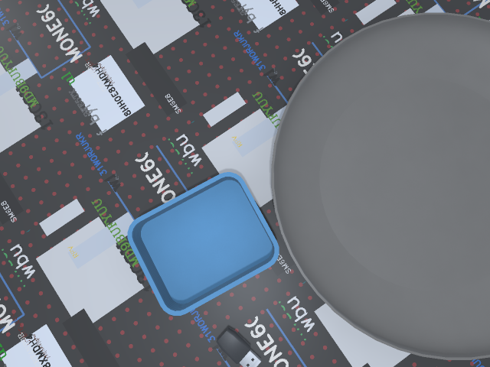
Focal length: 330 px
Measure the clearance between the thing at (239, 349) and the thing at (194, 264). 3 cm
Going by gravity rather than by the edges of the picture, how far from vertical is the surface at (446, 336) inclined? 59 degrees
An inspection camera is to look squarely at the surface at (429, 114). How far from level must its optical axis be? 90 degrees
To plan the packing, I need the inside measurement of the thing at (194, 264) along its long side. 9 cm
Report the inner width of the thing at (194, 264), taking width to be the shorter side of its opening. 7 cm
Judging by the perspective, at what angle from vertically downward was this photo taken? 6 degrees
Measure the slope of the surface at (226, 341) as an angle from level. 5 degrees
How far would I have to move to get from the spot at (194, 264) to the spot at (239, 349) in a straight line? 7 cm
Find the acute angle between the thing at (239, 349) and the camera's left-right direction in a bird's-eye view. 42 degrees
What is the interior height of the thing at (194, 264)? 2 cm
